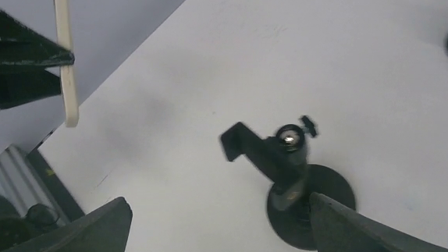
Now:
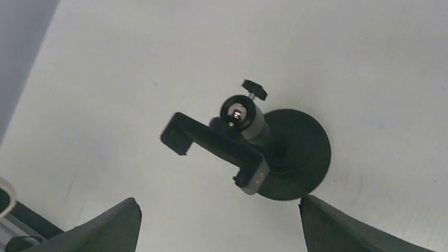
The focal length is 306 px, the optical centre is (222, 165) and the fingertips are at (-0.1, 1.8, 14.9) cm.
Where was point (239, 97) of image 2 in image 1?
[295, 127]
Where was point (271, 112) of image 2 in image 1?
[310, 164]
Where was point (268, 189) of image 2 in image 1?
[284, 230]
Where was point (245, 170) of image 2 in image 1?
[282, 183]
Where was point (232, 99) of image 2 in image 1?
[289, 126]
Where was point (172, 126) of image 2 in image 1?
[233, 130]
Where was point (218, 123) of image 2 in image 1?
[271, 140]
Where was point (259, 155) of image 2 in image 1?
[298, 173]
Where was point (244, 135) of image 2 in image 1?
[290, 157]
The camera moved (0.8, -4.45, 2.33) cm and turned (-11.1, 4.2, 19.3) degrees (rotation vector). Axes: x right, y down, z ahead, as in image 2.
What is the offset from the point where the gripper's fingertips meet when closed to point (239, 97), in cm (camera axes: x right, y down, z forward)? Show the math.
In image 1: (295, 127)
Lens distortion: small
Corrected for the turn = (295, 127) rotated by (11.1, -4.2, -19.3) degrees = (248, 47)
Shift in y = 47 - 97 = -50 px
Pixels from centre = 47 - 165 = -118 px
Depth = (focal length × move down - pixels from centre × move ahead) / shift = (306 × (-4.45) - (-118) × 2.33) / (-50) = (-1361.7 - (-274.94)) / (-50) = -1086.76 / (-50) = 21.7 cm
Right of the camera = (x - centre x) × depth / focal length = (239 - 222) × 21.7 / 306 = 1.2 cm
Down from the camera = (y - centre y) × depth / focal length = (97 - 165) × 21.7 / 306 = -4.8 cm
Offset = (right, down, depth) - fingertips = (1.2, -4.8, 21.7) - (-0.1, 1.8, 14.9) = (1.3, -6.6, 6.8) cm
Would closing now pinch that exact spot? no
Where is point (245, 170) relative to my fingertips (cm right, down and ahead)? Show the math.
In image 1: (282, 183)
Lens distortion: small
Corrected for the turn = (282, 183) rotated by (11.1, -4.2, -19.3) degrees = (253, 107)
Shift in y = 107 - 170 = -63 px
Pixels from centre = 107 - 165 = -58 px
Depth = (focal length × move down - pixels from centre × move ahead) / shift = (306 × (-4.45) - (-58) × 2.33) / (-63) = (-1361.7 - (-135.14)) / (-63) = -1226.56 / (-63) = 19.5 cm
Right of the camera = (x - centre x) × depth / focal length = (245 - 222) × 19.5 / 306 = 1.5 cm
Down from the camera = (y - centre y) × depth / focal length = (170 - 165) × 19.5 / 306 = 0.3 cm
Offset = (right, down, depth) - fingertips = (1.5, 0.3, 19.5) - (-0.1, 1.8, 14.9) = (1.6, -1.5, 4.6) cm
Would closing now pinch that exact spot? no
